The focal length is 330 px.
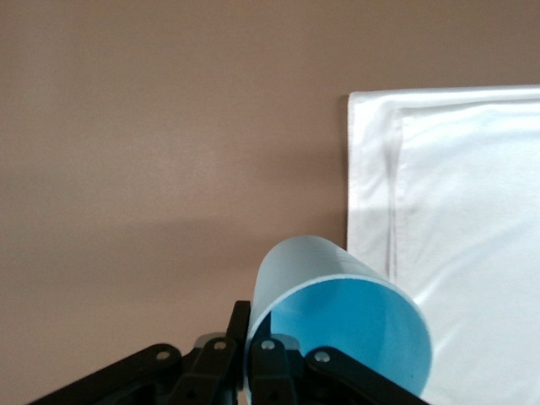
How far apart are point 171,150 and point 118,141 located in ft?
0.169

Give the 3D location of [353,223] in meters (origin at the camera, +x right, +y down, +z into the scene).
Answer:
(0.077, 0.016, 0.315)

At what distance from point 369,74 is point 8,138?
34.7cm

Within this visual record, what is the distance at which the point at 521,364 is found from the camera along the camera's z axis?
331 millimetres

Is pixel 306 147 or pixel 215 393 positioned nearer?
pixel 215 393

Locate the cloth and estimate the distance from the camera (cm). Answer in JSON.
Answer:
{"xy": [472, 211], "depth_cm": 31.2}

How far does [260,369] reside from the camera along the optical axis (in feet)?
0.333

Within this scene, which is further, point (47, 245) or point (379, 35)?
point (47, 245)

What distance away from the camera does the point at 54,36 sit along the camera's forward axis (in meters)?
0.300

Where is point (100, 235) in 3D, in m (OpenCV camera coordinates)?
(-0.170, 0.029, 0.321)

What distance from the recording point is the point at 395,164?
306mm

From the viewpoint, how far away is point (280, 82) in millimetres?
302

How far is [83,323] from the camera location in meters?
0.332

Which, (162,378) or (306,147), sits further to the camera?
(306,147)

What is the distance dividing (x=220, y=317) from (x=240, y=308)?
193 mm

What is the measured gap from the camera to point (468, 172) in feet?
1.006

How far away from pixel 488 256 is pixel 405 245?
84 mm

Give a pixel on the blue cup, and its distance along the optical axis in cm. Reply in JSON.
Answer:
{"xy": [337, 313], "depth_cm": 20.1}

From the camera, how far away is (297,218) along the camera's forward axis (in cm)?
31.7
